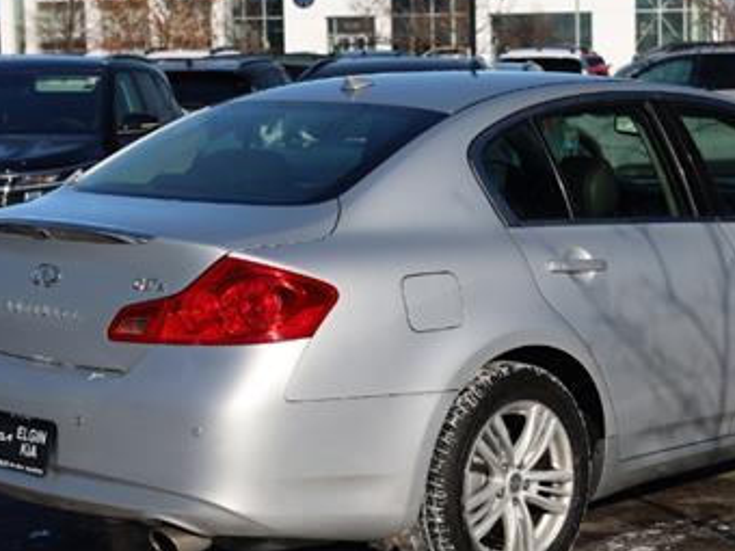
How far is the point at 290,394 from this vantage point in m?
4.98

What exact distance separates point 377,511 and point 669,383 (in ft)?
4.28

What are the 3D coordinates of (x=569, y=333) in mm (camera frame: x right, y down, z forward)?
(630, 182, 5586)

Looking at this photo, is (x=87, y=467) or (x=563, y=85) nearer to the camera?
(x=87, y=467)

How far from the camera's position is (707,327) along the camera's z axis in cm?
605

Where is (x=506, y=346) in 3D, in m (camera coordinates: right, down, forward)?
(0.42, 0.21, 5.38)

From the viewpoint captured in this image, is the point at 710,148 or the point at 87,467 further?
the point at 710,148

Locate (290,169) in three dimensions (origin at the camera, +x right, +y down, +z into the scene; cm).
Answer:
(-24, -34, 575)

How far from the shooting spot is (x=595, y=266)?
5.75 m

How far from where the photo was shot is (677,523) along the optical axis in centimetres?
638

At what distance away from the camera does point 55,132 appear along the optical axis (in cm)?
1226

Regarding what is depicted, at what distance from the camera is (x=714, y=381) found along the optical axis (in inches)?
240

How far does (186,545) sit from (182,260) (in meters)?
0.80

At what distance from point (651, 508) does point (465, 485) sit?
1.54 metres

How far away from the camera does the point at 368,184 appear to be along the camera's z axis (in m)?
5.49

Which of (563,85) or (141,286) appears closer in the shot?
(141,286)

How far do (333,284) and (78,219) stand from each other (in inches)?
35.1

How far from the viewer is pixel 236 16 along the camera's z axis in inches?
2638

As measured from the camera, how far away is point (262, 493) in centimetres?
498

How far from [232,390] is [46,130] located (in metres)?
7.68

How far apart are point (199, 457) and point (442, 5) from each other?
53.6m
